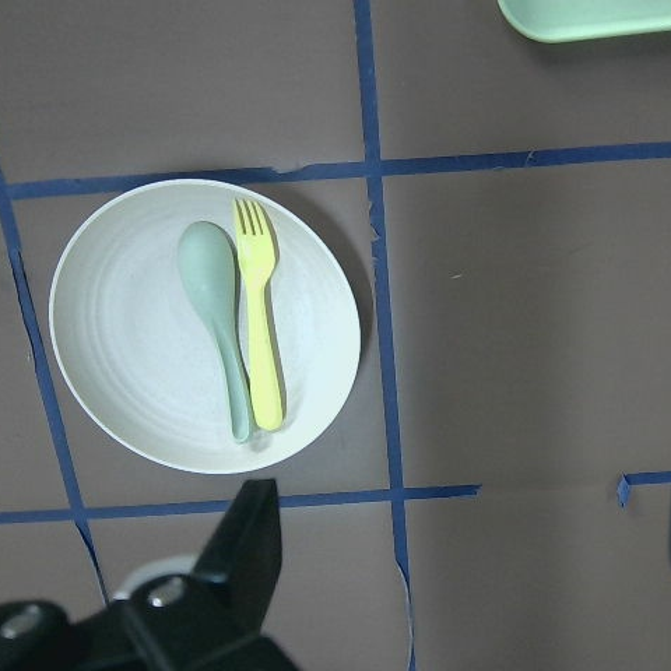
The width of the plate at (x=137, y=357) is 20.1 centimetres.
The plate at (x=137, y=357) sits 45.0 centimetres from the camera.
